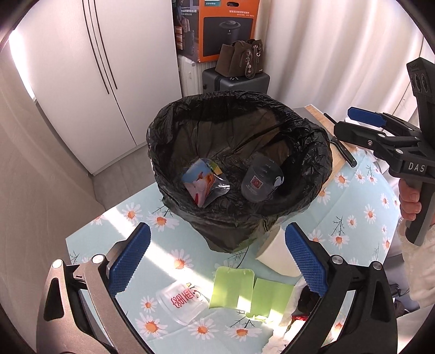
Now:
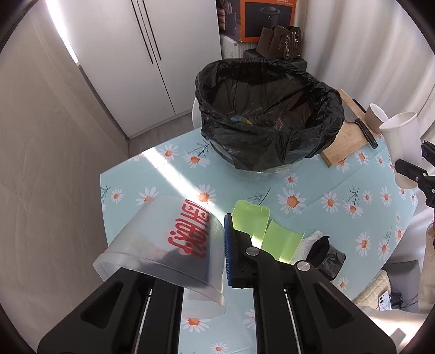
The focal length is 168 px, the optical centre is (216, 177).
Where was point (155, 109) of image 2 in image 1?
[115, 142]
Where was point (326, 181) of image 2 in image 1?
[309, 219]
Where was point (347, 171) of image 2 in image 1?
[329, 201]
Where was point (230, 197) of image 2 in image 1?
[208, 259]
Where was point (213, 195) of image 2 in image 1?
[189, 261]
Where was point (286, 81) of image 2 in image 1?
[257, 116]
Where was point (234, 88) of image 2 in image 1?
[196, 130]
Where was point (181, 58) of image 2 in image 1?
[138, 85]
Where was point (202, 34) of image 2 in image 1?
[159, 57]
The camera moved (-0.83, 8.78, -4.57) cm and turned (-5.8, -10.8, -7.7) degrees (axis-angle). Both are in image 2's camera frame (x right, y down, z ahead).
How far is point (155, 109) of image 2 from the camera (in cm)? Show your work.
Match in image 1: (115, 142)
Lens distortion: too large to triangulate
Depth: about 129.0 cm
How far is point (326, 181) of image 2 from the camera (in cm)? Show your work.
Match in image 1: (309, 219)
Lens distortion: too large to triangulate
Depth: about 35.0 cm
